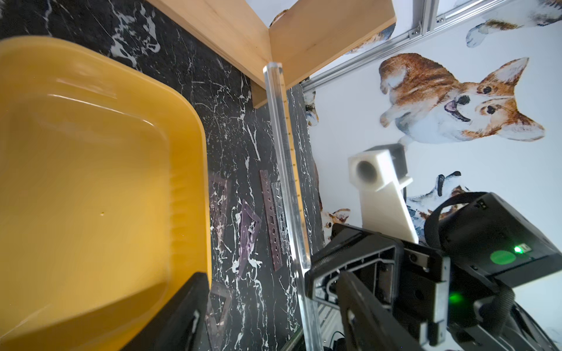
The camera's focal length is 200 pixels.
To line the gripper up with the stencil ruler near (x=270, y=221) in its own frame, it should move 1 centimeter to the left and 20 centimeters down.
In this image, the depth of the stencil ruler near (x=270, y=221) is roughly 44 centimeters.
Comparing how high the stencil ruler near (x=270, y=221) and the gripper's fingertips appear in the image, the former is higher.
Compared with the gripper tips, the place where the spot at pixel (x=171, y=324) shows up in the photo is lower.
